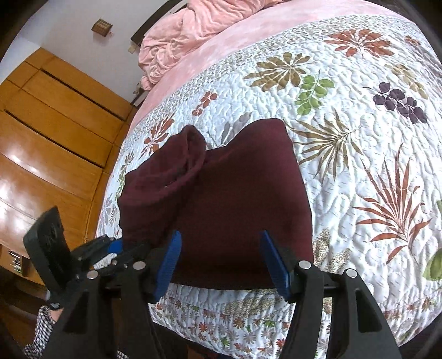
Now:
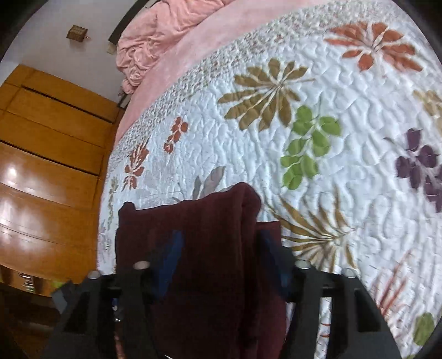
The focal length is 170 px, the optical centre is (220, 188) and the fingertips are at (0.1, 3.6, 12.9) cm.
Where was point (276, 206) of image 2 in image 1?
[294, 125]
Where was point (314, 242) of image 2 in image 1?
[327, 143]
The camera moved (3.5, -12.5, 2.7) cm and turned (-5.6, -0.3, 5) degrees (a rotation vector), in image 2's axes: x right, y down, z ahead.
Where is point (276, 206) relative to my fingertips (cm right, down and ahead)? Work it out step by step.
Same point in image 1: (294, 125)
Lens distortion: too large to triangulate
Depth by eye ≈ 15.7 cm
Right of the camera ≈ 5.4 cm
Down from the camera ≈ 1.8 cm
From the fingertips = (right, down, depth) − fingertips = (5.4, 1.8, 15.7) − (0.1, 3.6, 12.9) = (5.3, -1.8, 2.8) cm
Is that point where the fingertips would close? no
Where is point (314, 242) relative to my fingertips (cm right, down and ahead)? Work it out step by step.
Same point in image 1: (327, 143)
Lens distortion: too large to triangulate
Depth by eye ≈ 12.5 cm
Right of the camera ≈ 8.1 cm
Down from the camera ≈ 4.7 cm
From the fingertips = (right, down, depth) − fingertips = (8.1, 4.7, 12.5) − (0.1, 3.6, 12.9) = (8.0, 1.1, -0.4) cm
Is that point where the fingertips would close? no
